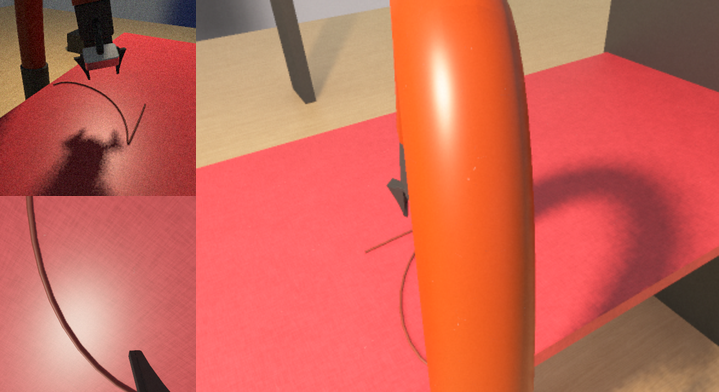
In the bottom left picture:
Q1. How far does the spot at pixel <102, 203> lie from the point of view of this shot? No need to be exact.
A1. 0.14 m

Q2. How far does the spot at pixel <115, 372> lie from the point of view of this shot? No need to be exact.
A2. 0.23 m

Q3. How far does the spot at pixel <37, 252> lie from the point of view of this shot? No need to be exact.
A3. 0.16 m

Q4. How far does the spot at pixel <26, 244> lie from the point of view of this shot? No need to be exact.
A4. 0.16 m

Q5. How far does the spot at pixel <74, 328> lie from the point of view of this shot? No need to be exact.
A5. 0.20 m

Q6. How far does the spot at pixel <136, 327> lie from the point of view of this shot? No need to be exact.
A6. 0.20 m

